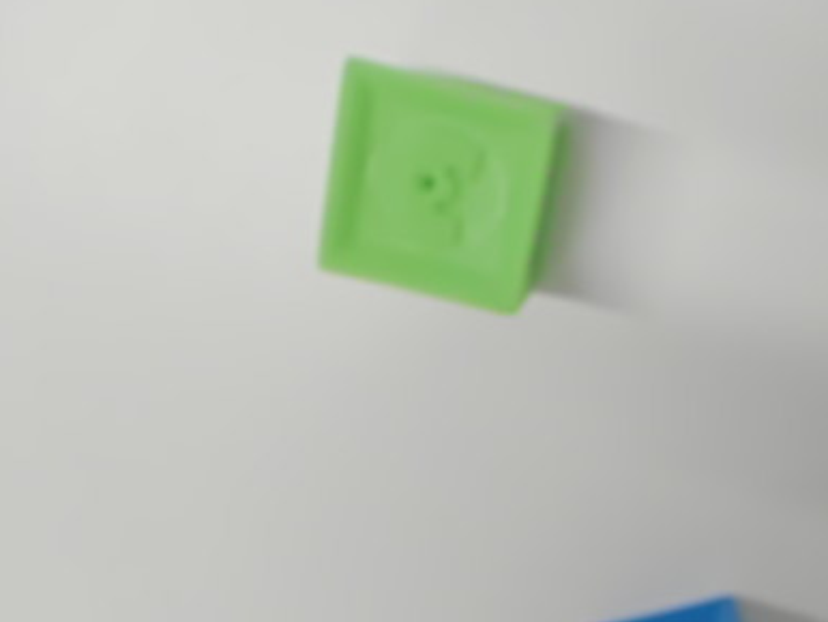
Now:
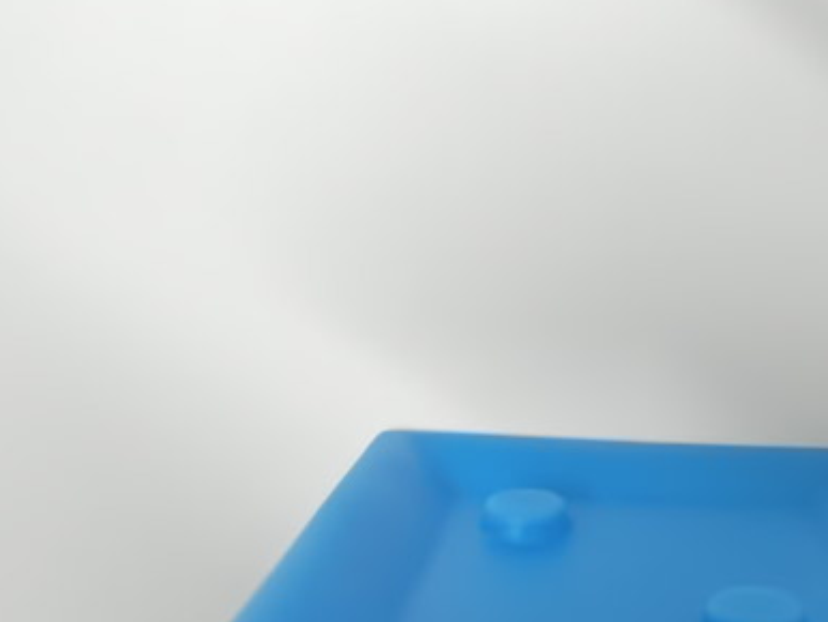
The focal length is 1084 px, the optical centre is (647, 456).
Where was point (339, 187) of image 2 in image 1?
[556, 567]
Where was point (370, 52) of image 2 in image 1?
[555, 531]
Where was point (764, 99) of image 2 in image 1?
[666, 510]
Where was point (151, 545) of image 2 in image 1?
out of view
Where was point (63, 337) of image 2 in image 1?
out of view
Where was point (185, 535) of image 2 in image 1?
out of view
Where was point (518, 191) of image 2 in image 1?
[605, 554]
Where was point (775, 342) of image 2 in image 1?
[691, 572]
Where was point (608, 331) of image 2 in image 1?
[642, 583]
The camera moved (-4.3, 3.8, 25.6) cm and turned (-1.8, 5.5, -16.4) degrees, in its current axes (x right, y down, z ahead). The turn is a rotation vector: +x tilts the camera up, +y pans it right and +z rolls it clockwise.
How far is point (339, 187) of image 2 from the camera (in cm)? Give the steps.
Same point in image 1: (556, 567)
Lens distortion: small
Without the rotation = (556, 567) rotated by (1.8, -5.5, 16.4) degrees = (428, 489)
Parallax in y = 489 - 187 = 302 px
Pixels from centre = 489 - 456 = 33 px
Depth = (focal length × move down - pixels from centre × move ahead) / parallax = (1084 × 3.8 - 33 × 25.6) / 302 = (4119.2 - 844.8) / 302 = 3274.4 / 302 = 10.8 cm
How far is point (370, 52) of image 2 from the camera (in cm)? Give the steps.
Same point in image 1: (555, 531)
Lens distortion: small
Without the rotation = (555, 531) rotated by (1.8, -5.5, 16.4) degrees = (438, 454)
Parallax in y = 454 - 52 = 402 px
Pixels from centre = 454 - 456 = -2 px
Depth = (focal length × move down - pixels from centre × move ahead) / parallax = (1084 × 3.8 - (-2) × 25.6) / 402 = (4119.2 - (-51.2)) / 402 = 4170.4 / 402 = 10.4 cm
